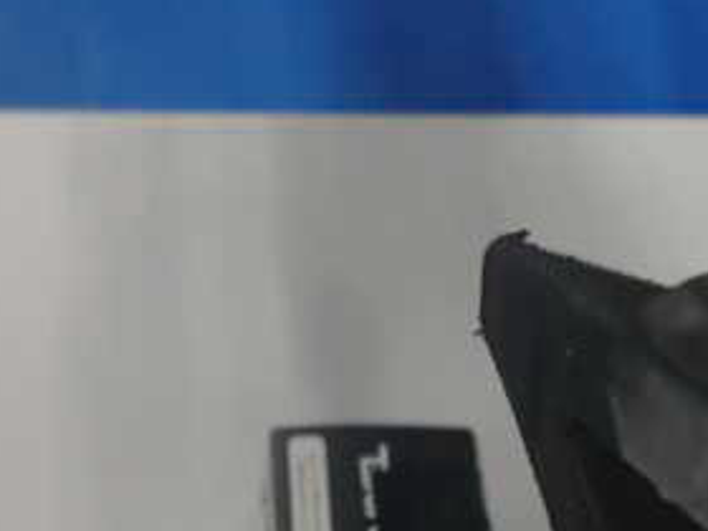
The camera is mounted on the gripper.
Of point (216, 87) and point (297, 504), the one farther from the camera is point (216, 87).
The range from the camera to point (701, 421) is 11 cm.
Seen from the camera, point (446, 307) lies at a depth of 48 cm.
